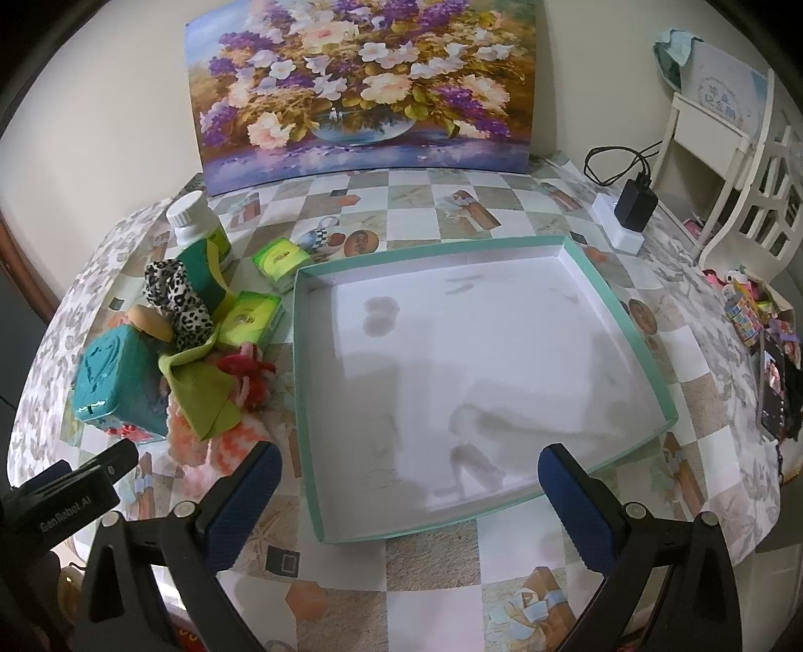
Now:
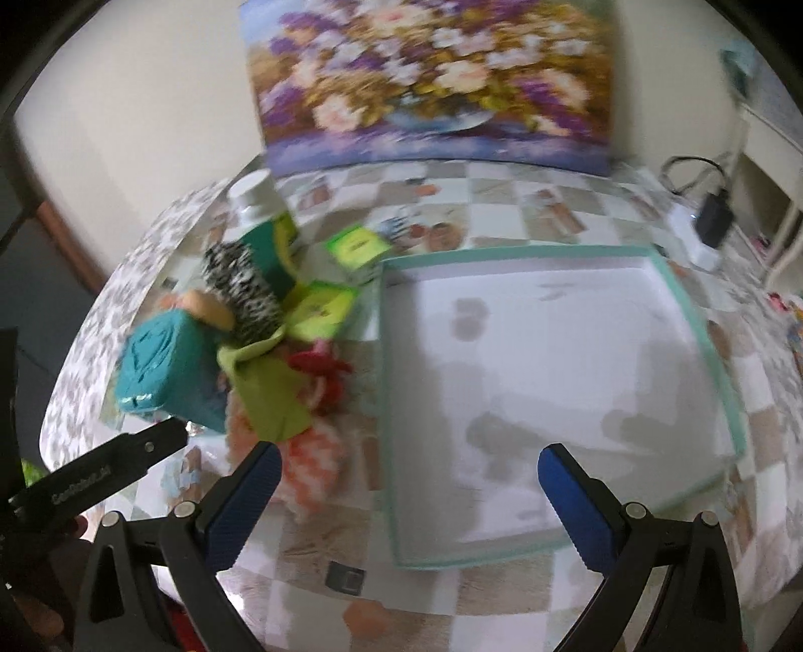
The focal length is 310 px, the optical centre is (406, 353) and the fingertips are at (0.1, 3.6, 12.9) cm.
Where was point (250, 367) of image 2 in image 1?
[185, 370]
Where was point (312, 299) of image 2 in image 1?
[239, 308]
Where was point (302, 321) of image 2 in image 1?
[231, 329]
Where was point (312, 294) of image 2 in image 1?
[240, 304]
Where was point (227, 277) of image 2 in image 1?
[164, 293]
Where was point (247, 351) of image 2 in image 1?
[181, 356]
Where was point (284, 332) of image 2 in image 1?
[215, 339]
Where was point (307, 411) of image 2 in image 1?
[237, 408]
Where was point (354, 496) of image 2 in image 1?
[283, 484]
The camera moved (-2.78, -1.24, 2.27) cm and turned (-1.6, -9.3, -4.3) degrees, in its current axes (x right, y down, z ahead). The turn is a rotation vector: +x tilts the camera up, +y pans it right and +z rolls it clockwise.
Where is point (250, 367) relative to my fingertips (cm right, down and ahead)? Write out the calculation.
Same point in image 1: (185, 370)
Lens distortion: large, but it has little effect on this depth
With the camera's turn undone = (185, 370) rotated by (1.6, 9.3, 4.3) degrees = (253, 347)
Shift in y = 347 − 367 = -20 px
Pixels from centre = 347 − 353 = -6 px
Depth = (focal length × move down − pixels from centre × move ahead) / shift = (310 × (-1.24) − (-6) × 2.27) / (-20) = (-384.4 − (-13.62)) / (-20) = -370.78 / (-20) = 18.5 cm
Right of the camera ≈ -10.3 cm
Down from the camera ≈ 0.9 cm
Offset = (right, down, depth) − fingertips = (-10.3, 0.9, 18.5) − (0.1, 3.6, 12.9) = (-10.4, -2.7, 5.6) cm
Between the fingers? no
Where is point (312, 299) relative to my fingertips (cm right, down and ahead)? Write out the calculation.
Same point in image 1: (239, 308)
Lens distortion: too large to triangulate
Estimated depth ≈ 25.2 cm
Right of the camera ≈ -8.0 cm
Down from the camera ≈ -4.6 cm
Offset = (right, down, depth) − fingertips = (-8.0, -4.6, 25.2) − (0.1, 3.6, 12.9) = (-8.1, -8.2, 12.3) cm
Between the fingers? no
